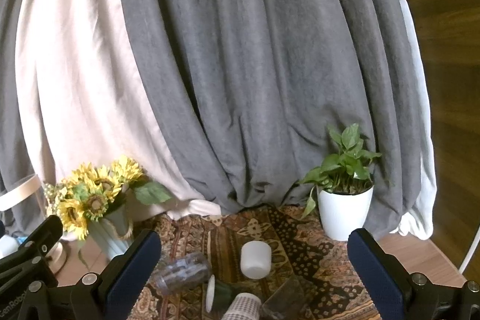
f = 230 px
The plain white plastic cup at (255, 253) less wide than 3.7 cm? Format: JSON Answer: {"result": false}
